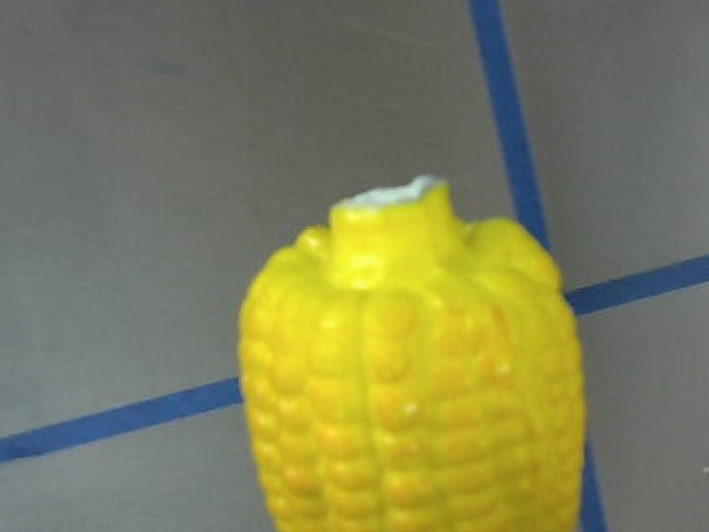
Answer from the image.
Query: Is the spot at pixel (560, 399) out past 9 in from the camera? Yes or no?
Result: no
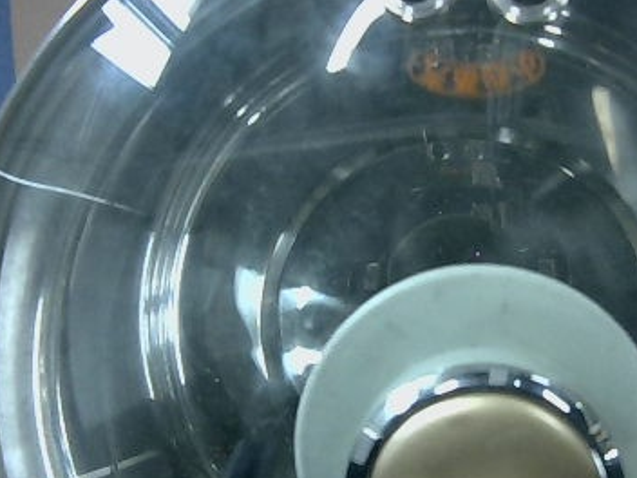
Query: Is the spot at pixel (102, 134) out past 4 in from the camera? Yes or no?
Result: yes
